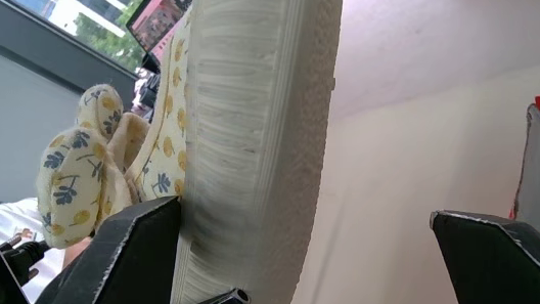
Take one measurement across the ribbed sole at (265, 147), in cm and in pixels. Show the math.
Physical span ≈ 3.4 cm
Opposite edges: (187, 141), (323, 153)
Span in pixels = √((323 - 187)² + (153 - 141)²) = 137 px
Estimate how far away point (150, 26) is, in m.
0.959
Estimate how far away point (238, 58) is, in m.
0.088
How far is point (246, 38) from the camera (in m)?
0.087
